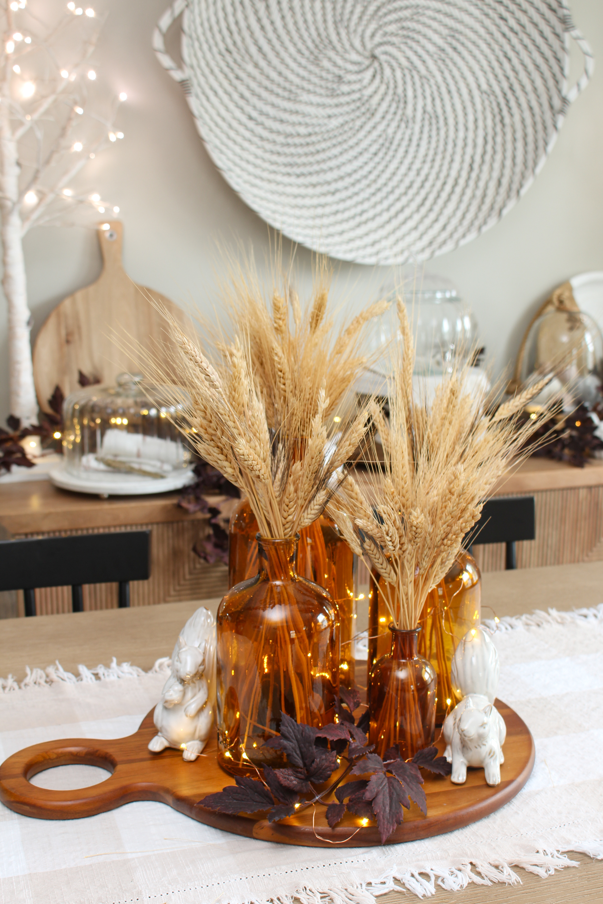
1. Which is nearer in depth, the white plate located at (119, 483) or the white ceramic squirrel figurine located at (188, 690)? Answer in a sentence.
Of the white plate located at (119, 483) and the white ceramic squirrel figurine located at (188, 690), nearest the camera position is the white ceramic squirrel figurine.
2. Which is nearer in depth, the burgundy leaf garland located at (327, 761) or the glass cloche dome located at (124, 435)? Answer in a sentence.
Of the burgundy leaf garland located at (327, 761) and the glass cloche dome located at (124, 435), nearest the camera position is the burgundy leaf garland.
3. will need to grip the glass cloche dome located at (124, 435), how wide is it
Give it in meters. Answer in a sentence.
The width of the glass cloche dome located at (124, 435) is 0.24 m.
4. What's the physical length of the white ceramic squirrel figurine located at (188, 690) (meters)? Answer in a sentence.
At full length, the white ceramic squirrel figurine located at (188, 690) measures close to 0.14 m.
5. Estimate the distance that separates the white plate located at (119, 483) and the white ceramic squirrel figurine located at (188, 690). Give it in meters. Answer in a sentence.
The vector from the white plate located at (119, 483) to the white ceramic squirrel figurine located at (188, 690) has a length of 1.02 m.
